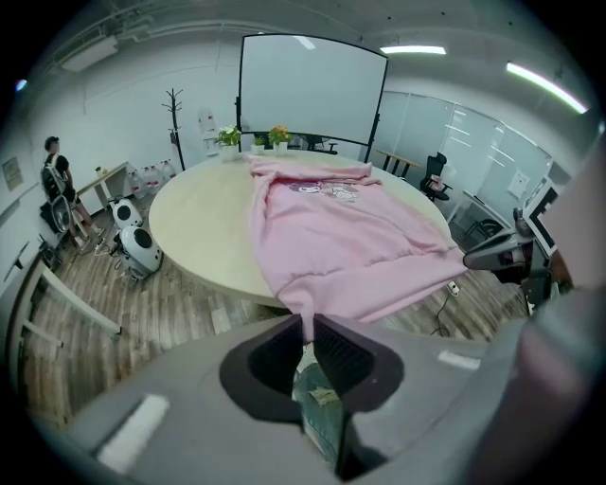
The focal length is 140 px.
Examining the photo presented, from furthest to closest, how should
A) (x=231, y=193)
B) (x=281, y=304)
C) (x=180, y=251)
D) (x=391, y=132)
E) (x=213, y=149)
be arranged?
(x=391, y=132)
(x=213, y=149)
(x=231, y=193)
(x=180, y=251)
(x=281, y=304)

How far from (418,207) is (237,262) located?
0.486 m

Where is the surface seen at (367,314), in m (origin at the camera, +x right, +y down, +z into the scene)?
(0.062, 0.067, 0.126)

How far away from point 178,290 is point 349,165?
53.73 inches

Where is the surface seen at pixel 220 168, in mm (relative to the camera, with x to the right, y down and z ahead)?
(-308, -281, 439)

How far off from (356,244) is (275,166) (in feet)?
1.037

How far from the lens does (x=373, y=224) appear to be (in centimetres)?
20.7

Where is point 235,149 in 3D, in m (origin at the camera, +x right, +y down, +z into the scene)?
(-0.290, -0.402, 0.496)

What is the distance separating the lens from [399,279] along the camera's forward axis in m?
0.146

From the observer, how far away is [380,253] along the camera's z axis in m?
0.164

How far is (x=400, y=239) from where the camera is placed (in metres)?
0.191

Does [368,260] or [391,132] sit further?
[391,132]

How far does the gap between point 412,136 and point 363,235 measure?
4177 millimetres

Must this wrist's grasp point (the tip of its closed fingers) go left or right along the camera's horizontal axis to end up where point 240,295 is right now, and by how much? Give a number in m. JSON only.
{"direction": "left", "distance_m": 0.075}

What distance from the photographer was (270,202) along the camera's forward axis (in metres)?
0.244

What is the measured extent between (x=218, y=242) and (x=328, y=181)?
31.3 cm

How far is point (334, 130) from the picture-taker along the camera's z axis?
1054 mm

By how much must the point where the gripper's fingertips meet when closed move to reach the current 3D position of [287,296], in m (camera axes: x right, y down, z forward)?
(-0.024, -0.006, 0.019)

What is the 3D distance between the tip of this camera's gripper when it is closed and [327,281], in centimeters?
3.5

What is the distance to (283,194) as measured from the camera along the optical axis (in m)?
0.274

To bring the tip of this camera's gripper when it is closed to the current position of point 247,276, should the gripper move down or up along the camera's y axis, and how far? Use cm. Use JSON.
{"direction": "up", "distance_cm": 2.0}

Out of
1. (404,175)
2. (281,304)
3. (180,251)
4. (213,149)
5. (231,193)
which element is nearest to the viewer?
(281,304)

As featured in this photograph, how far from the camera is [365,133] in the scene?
1.066 m

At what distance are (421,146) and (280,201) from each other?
406.2cm

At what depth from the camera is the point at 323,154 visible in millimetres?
783

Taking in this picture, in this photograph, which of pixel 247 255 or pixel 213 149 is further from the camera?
pixel 213 149

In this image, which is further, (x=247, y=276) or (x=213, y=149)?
(x=213, y=149)
